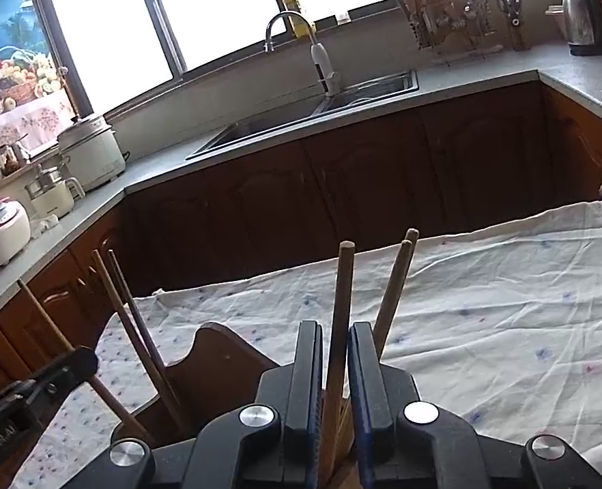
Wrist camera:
<question>how far between the spot at pixel [304, 191] and the spot at pixel [485, 70]
A: 0.2m
B: 0.3m
C: 0.7m</question>
<answer>C</answer>
<question>Which is closer to where the photo was taken from, the spot at pixel [305, 95] or the spot at pixel [279, 308]?
A: the spot at pixel [305, 95]
B: the spot at pixel [279, 308]</question>
<answer>B</answer>
<question>i need the depth for the spot at pixel [304, 191]
A: 1.3m
B: 0.8m</question>
<answer>A</answer>
<question>For this image, determine the depth of the spot at pixel [40, 183].
A: 1.4m
B: 0.8m</question>
<answer>A</answer>
